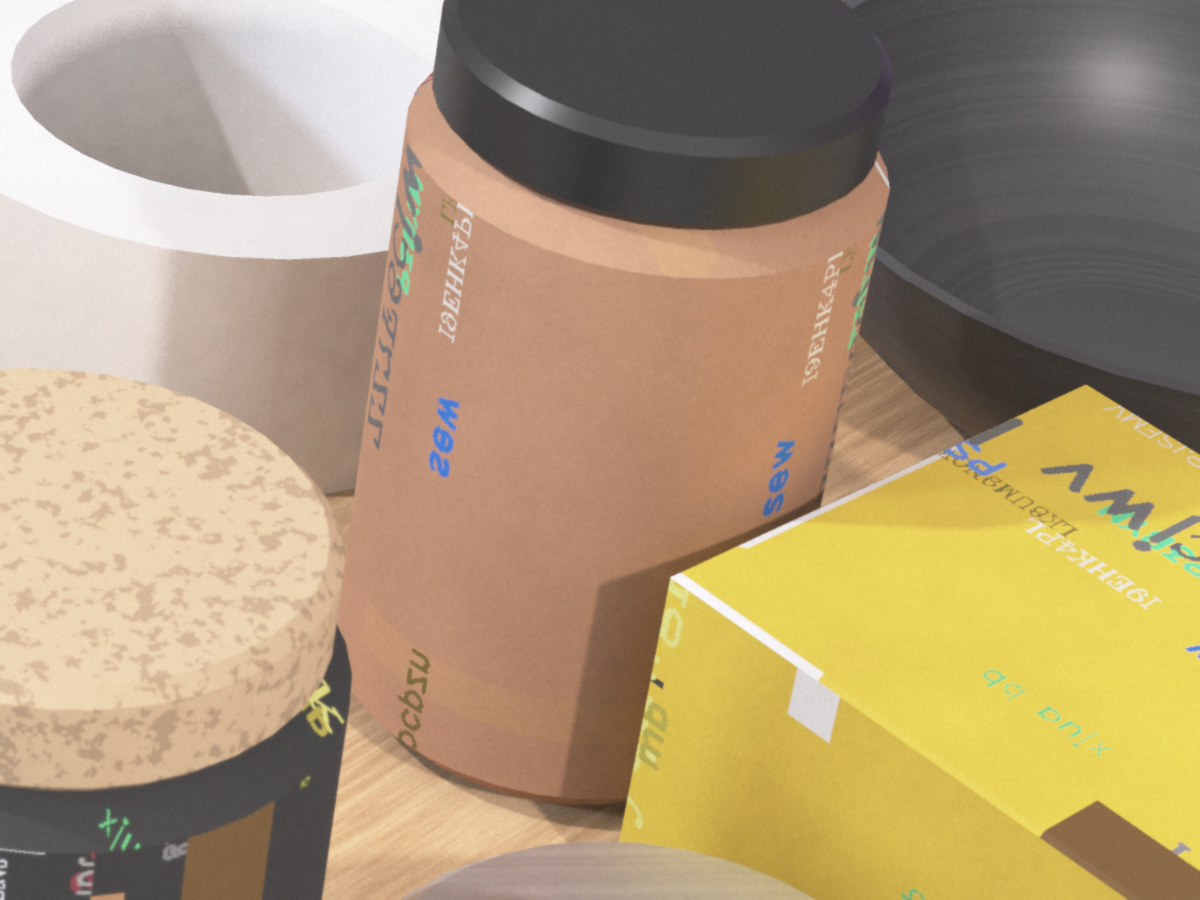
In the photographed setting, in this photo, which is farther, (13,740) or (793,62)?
(793,62)

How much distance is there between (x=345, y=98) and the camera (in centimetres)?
72.7

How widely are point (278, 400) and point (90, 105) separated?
93 millimetres

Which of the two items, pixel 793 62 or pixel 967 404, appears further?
pixel 967 404

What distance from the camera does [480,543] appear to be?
0.584 metres

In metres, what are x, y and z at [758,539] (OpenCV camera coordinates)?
(0.023, 0.013, 0.575)

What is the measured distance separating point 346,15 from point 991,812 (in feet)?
0.808

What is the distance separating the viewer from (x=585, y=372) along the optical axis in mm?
563

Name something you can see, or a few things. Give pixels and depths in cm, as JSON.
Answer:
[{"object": "jar", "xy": [599, 357], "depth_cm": 56.1}]

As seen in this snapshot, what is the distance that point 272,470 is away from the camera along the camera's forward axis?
18.60 inches

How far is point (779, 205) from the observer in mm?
556

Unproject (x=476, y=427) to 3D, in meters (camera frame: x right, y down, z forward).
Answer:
(-0.018, -0.003, 0.575)

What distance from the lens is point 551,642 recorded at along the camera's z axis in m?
0.589

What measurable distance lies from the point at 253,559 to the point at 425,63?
0.862 feet

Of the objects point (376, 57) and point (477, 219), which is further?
point (376, 57)

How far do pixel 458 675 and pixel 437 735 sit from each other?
0.042ft

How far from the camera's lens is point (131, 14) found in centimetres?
71.8

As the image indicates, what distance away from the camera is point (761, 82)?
563 mm
